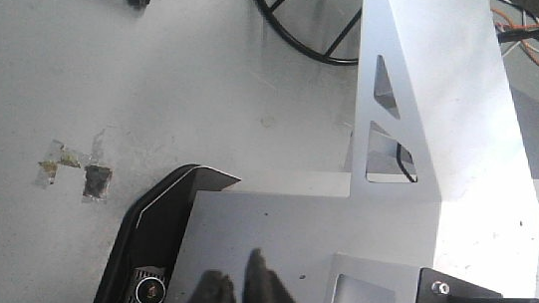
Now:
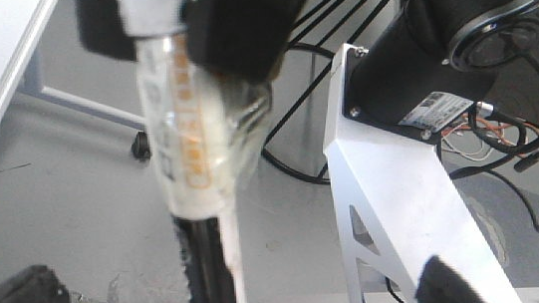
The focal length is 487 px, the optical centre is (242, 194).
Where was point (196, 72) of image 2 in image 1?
out of view
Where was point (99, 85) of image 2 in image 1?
out of view
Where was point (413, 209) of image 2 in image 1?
[449, 68]
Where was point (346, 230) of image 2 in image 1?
[366, 89]
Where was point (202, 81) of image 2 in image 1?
out of view
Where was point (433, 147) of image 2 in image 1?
out of view
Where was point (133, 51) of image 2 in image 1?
out of view
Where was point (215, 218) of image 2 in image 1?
moved
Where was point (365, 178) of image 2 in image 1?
[404, 21]
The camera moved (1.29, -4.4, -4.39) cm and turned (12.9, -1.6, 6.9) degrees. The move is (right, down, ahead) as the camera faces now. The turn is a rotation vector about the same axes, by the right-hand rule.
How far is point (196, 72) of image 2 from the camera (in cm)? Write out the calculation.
Same point in image 1: out of view, so can't triangulate
Estimated depth ≈ 9.3 cm
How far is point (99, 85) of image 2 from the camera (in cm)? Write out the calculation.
Same point in image 1: out of view, so can't triangulate
Estimated depth ≈ 121.2 cm
